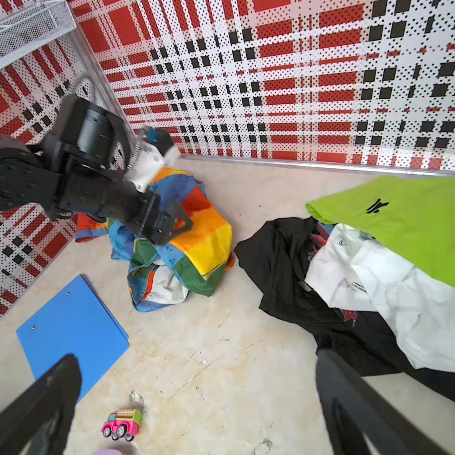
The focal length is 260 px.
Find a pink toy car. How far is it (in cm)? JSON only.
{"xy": [121, 424], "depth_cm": 36.1}
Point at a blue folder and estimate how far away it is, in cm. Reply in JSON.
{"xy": [73, 333], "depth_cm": 51.0}
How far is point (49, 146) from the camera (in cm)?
29.6
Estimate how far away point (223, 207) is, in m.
0.620
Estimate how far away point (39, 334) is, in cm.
52.6
